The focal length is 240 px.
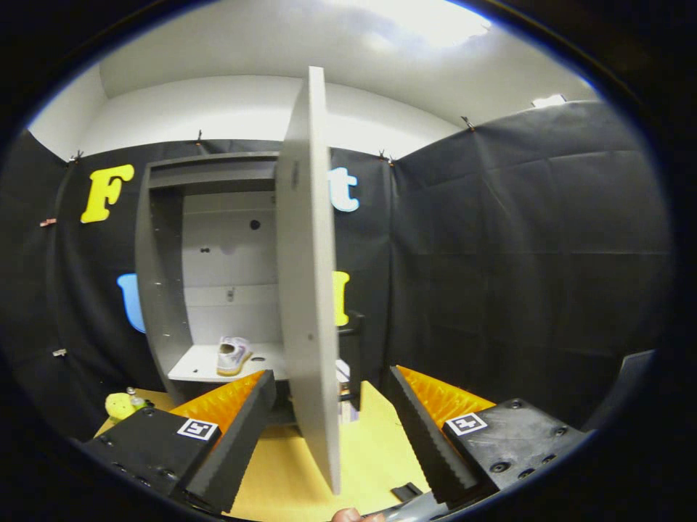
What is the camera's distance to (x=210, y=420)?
0.071 m

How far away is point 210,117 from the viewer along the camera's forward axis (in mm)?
932

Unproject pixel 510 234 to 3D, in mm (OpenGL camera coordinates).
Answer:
(592, 117, -721)

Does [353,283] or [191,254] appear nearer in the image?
[191,254]

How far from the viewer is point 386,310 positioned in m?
1.215

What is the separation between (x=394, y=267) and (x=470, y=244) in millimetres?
460

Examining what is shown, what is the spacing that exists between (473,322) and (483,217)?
18.78 inches

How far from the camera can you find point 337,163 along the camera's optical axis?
1.161 metres

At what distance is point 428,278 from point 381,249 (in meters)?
0.303

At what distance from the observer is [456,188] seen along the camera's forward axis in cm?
91.3

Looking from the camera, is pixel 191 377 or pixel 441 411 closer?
pixel 441 411

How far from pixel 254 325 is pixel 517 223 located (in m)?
1.029

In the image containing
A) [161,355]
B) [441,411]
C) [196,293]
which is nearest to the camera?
[441,411]

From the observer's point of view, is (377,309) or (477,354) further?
(377,309)

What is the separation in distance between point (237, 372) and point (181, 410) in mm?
533

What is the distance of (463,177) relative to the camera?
0.869m

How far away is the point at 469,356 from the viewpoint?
82.7 centimetres

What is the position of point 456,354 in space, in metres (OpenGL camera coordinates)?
(0.476, -0.458, -0.883)

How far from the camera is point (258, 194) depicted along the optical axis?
79.0 centimetres

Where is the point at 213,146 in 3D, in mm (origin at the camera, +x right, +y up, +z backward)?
(-644, 663, -903)

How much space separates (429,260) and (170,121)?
1678 mm

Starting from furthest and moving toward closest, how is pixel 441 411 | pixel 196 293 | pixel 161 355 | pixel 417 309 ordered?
1. pixel 417 309
2. pixel 196 293
3. pixel 161 355
4. pixel 441 411

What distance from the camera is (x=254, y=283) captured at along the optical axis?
769mm
